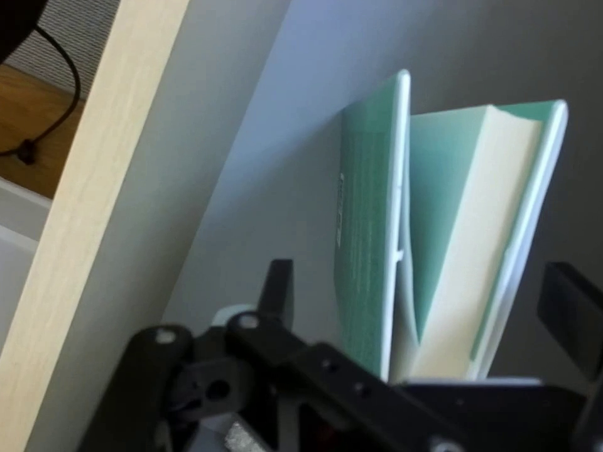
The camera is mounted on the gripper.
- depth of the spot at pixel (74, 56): 92.6 centimetres
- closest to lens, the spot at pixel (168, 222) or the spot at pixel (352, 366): the spot at pixel (352, 366)
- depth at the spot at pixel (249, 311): 11.8 centimetres
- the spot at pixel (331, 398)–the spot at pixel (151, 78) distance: 16.4 centimetres
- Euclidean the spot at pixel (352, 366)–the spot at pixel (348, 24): 32.6 centimetres
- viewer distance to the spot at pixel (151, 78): 19.8 centimetres
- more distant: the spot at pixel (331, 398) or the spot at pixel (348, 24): the spot at pixel (348, 24)
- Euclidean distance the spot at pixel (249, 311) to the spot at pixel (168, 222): 20.8 centimetres
